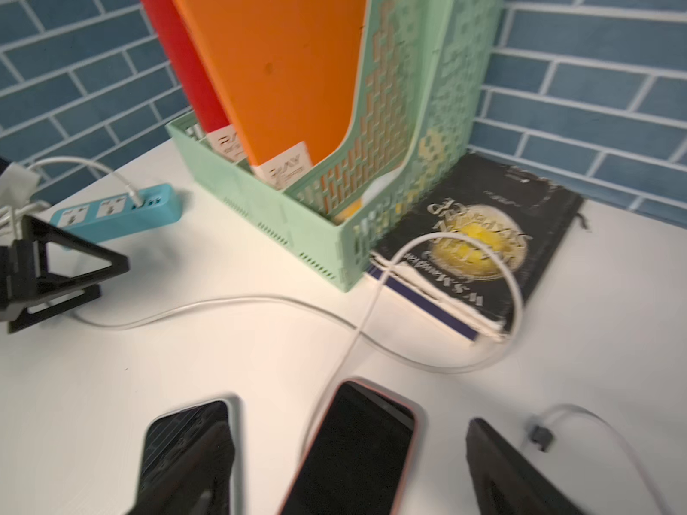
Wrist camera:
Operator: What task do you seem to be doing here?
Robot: Possibly handling phones or charging cables.
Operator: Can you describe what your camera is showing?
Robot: A white tabletop holds two phones, white cables, a blue power strip, a dark book and a green file holder with red and orange items in it, in front of a blue brick-patterned wall.
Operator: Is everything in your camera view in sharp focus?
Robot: No, the view is fairly well lit but somewhat soft and blurry in places.
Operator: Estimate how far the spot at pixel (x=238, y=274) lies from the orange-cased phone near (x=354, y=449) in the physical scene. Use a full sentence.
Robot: The orange-cased phone near (x=354, y=449) and the spot at pixel (x=238, y=274) sit about 218mm from each other.
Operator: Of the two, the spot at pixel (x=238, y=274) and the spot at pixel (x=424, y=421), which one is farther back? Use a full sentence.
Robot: Depth comparison of the spot at pixel (x=238, y=274) and the spot at pixel (x=424, y=421): the farther is the spot at pixel (x=238, y=274).
